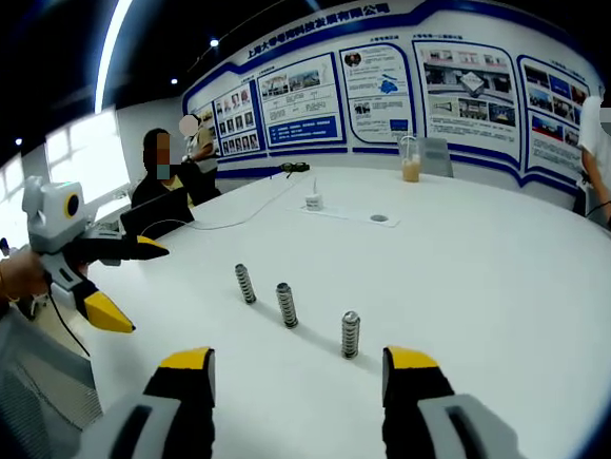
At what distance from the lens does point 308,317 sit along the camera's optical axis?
0.817 feet

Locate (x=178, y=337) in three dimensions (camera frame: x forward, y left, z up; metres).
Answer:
(0.227, 0.164, -0.136)

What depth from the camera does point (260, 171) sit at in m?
3.25

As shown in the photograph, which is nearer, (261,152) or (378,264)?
(378,264)

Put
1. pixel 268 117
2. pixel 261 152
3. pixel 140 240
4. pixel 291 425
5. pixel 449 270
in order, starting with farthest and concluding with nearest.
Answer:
pixel 261 152 > pixel 268 117 > pixel 449 270 > pixel 140 240 > pixel 291 425

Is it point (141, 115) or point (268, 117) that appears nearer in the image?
point (268, 117)

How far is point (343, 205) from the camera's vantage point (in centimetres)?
58.5

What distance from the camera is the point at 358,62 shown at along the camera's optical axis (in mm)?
1706

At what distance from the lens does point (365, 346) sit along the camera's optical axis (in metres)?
0.20

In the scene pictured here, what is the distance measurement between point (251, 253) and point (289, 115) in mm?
2543

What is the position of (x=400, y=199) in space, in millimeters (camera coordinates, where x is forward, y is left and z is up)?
(583, -269, 87)

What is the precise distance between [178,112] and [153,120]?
24.79 inches

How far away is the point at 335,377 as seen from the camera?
17.1cm

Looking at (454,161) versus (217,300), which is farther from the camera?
(454,161)

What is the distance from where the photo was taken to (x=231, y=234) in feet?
1.65

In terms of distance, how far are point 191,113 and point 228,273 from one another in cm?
474.7

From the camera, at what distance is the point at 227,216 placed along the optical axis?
2.067 ft

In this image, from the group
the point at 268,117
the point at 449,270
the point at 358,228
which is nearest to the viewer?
the point at 449,270

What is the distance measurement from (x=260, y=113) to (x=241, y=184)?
1.34m

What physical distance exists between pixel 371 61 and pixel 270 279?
2263 millimetres

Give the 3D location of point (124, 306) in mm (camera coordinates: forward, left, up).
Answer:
(285, 330, -133)

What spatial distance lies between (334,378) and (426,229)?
1.172 ft

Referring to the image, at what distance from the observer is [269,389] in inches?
6.45
